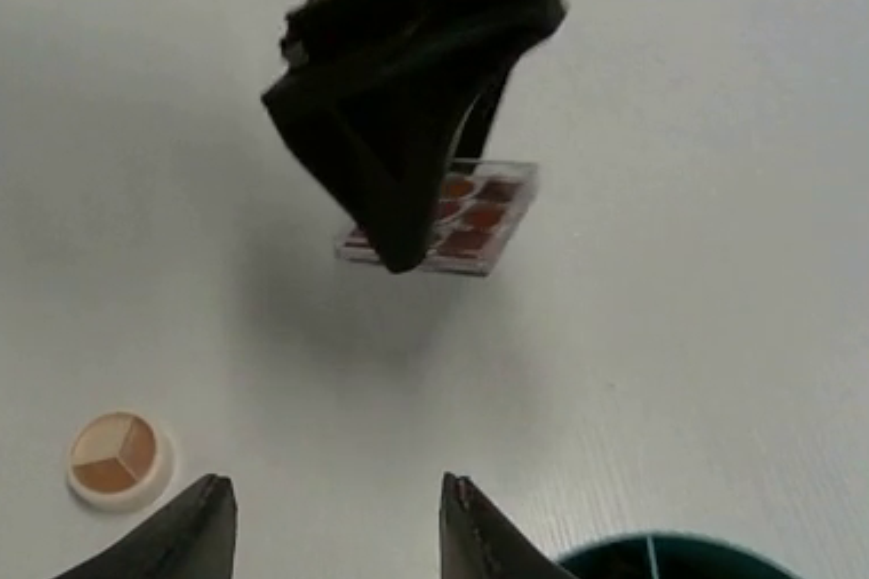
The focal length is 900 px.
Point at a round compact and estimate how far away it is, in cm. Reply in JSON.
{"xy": [122, 456], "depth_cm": 42.2}
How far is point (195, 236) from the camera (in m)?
0.491
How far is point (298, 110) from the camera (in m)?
0.294
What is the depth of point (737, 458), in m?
0.425
